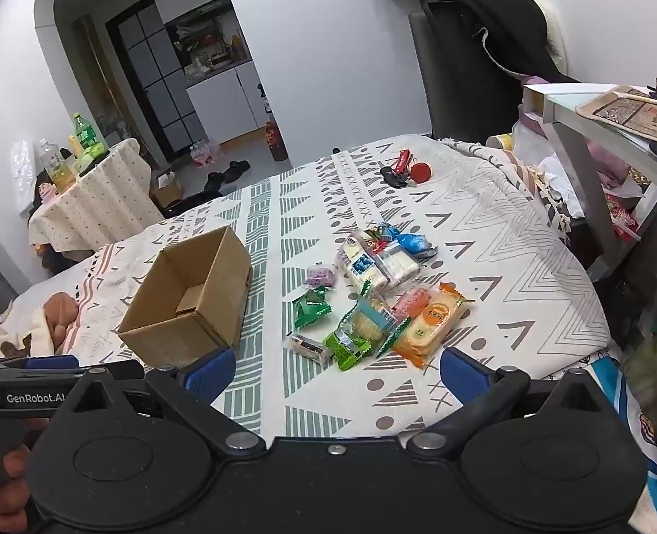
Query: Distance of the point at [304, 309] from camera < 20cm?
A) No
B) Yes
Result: A) No
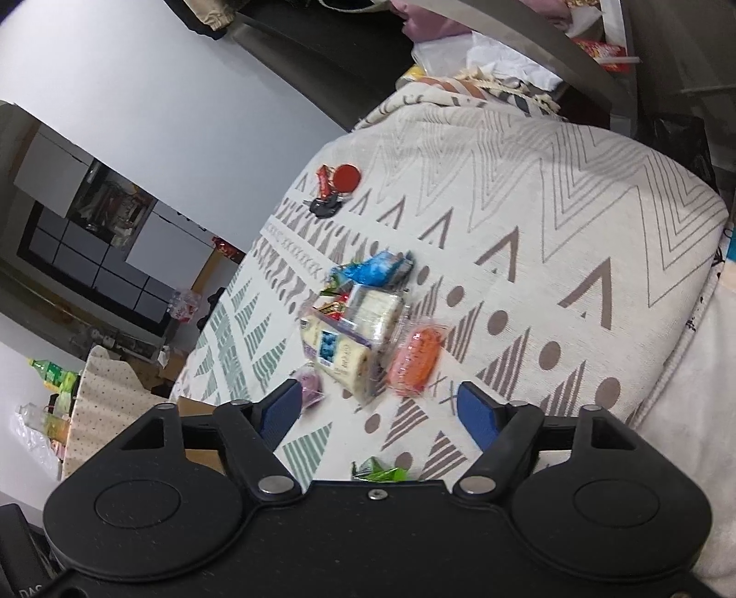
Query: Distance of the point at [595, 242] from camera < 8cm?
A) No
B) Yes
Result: A) No
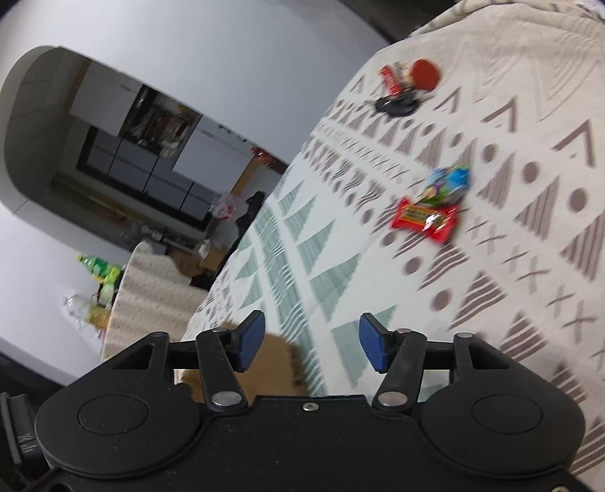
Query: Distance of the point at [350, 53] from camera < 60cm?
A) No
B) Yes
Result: A) No
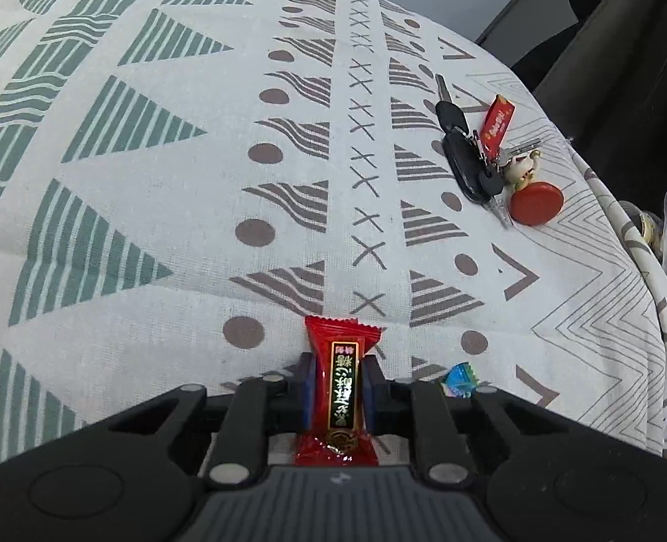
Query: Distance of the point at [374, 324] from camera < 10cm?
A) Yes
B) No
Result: B) No
